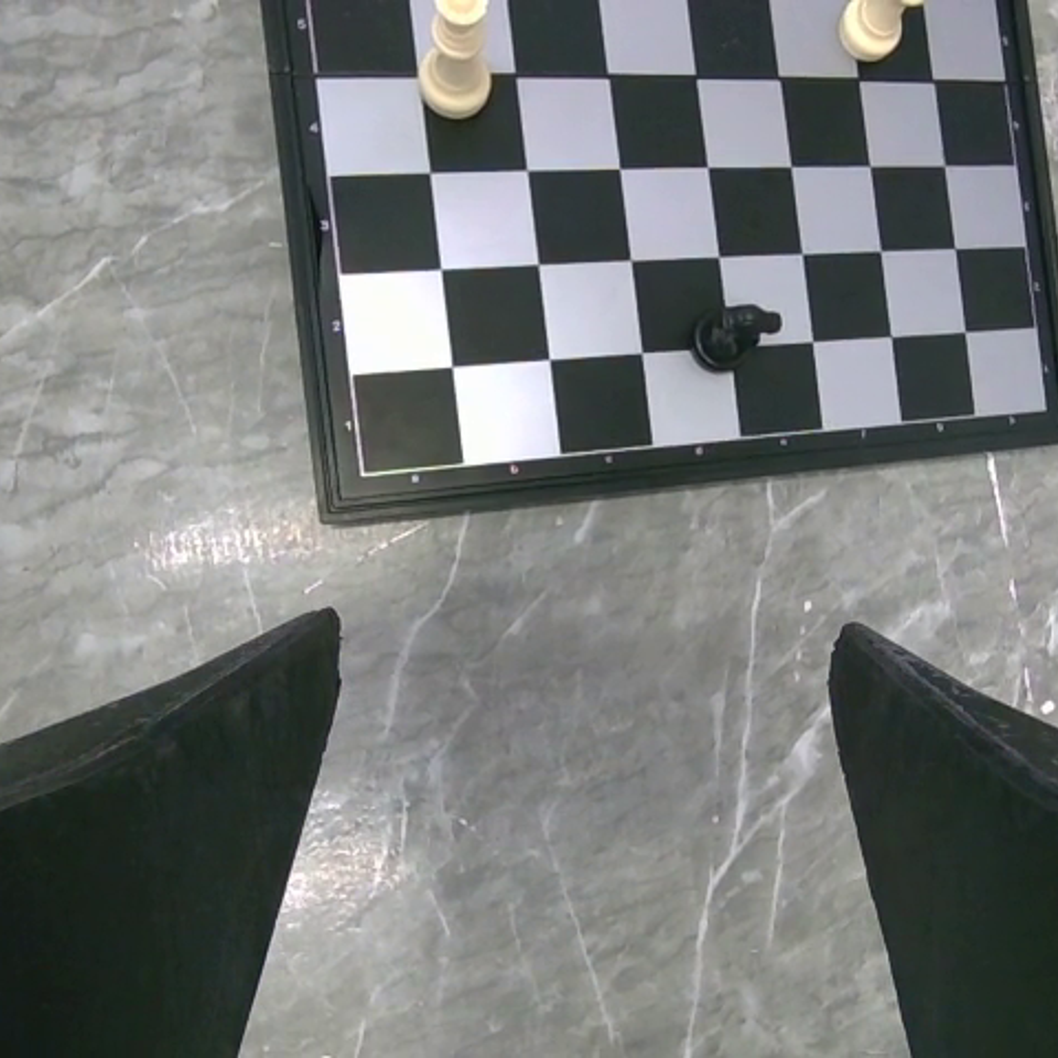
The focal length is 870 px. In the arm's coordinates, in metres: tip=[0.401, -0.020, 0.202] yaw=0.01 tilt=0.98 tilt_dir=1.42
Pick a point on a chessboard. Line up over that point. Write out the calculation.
Chessboard: at (510, 270)
Going straight down, the gripper lands at: (488, 617)
Gap right in the picture ≈ 0.002 m
Gap up in the picture ≈ 0.128 m
Picture right, in the arm's axes = (cos(yaw), sin(yaw)) = (cos(0.01), sin(0.01)) = (1.000, 0.010)
Picture up, in the arm's axes = (-sin(yaw), cos(yaw)) = (-0.010, 1.000)
Move = gap right · picture right + gap up · picture up = 0.002 · (1.000, 0.010) + 0.128 · (-0.010, 1.000) = (0.001, 0.128) m
Goal = tip + move = (0.401, -0.020) + (0.001, 0.128) = (0.402, 0.108) m
Length of the move = √(0.001² + 0.128²) = 0.128 m
Lined up before the move (within 0.02 m)? 0.128 ≥ 0.02, so no
